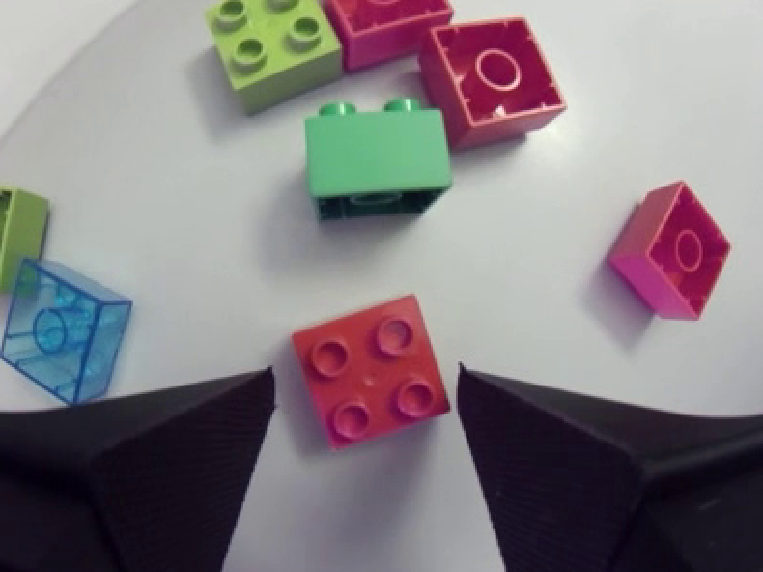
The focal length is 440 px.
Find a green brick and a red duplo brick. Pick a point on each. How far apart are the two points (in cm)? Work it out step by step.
Green brick: at (377, 151), depth ≈ 9.4 cm
Red duplo brick: at (373, 370), depth ≈ 10.3 cm
Difference across the image ≈ 5.0 cm
Depth difference = 10.3 - 9.4 = 0.9 cm
Distance = √(difference across the image² + depth difference²) = √(5.0² + 0.9²) = 5.1 cm
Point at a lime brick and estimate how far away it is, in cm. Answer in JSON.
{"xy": [277, 37], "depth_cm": 10.7}
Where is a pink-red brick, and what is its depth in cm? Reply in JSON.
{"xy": [671, 248], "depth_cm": 11.2}
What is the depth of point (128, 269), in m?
0.12
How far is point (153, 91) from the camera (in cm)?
12.3
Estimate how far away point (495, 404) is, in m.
0.08
